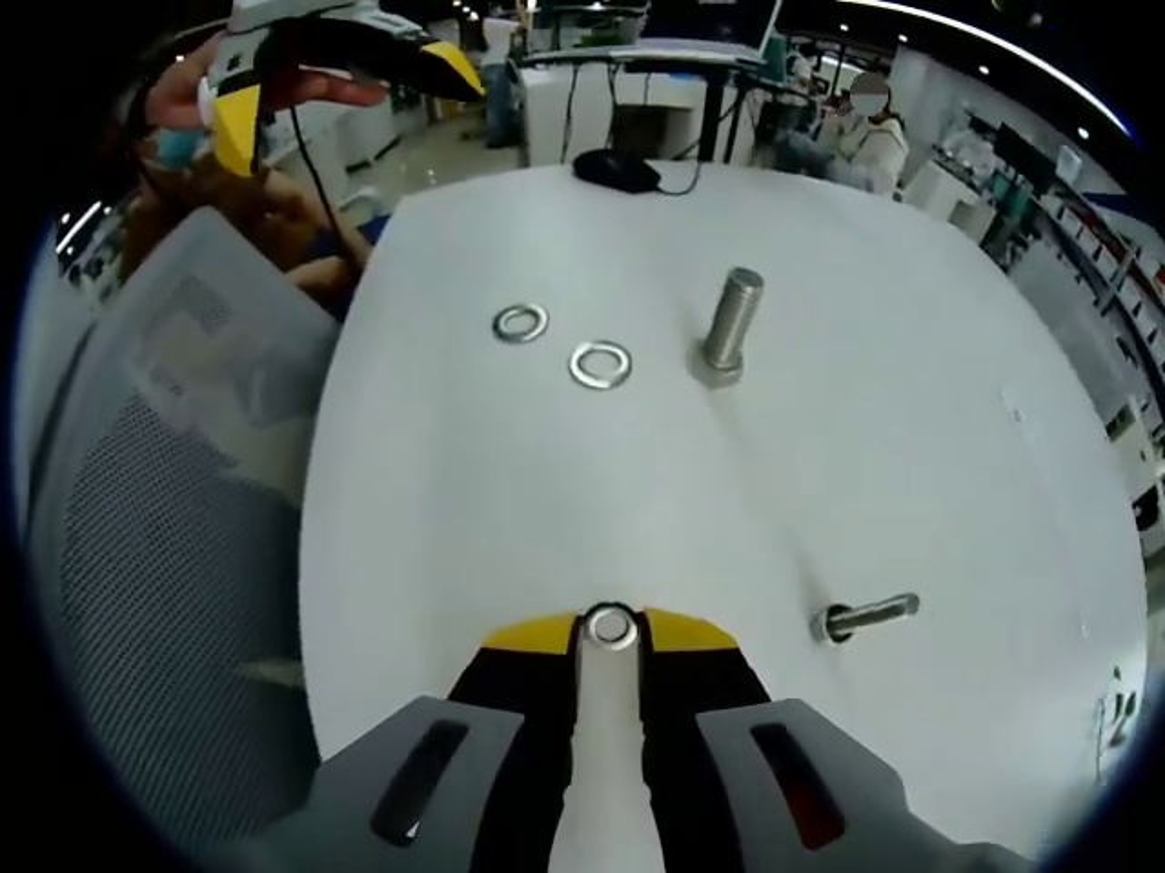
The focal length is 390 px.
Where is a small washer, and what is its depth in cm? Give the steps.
Location: (601, 346)
Endpoints: (570, 364), (630, 364)
Span in the image = 630 - 570 = 60 px
True span ≈ 3.5 cm
Distance = focal length · true span / span in the image = 390 · 3.5 / 60 = 22.8 cm
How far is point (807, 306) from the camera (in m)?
0.258
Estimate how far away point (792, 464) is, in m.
0.187
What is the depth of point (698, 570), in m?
0.161
